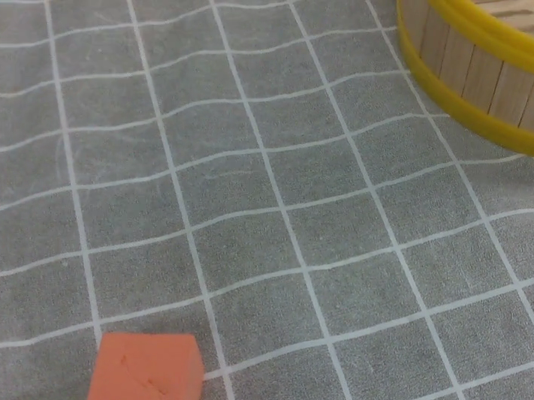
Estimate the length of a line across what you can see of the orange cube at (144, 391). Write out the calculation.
True size: about 4.2 cm
Opposite edges: (89, 389), (200, 393)
Size in pixels = sqrt((200 - 89)^2 + (393 - 389)^2) = 111 px
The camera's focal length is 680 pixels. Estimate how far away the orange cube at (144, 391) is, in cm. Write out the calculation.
Depth = focal length * true size / size in pixels = 680 * 4.2 / 111 = 25.7 cm
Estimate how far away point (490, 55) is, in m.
0.344
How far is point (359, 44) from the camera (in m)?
0.415
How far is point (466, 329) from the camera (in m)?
0.316
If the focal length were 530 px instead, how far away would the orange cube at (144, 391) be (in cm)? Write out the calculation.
Depth = focal length * true size / size in pixels = 530 * 4.2 / 111 = 20.1 cm
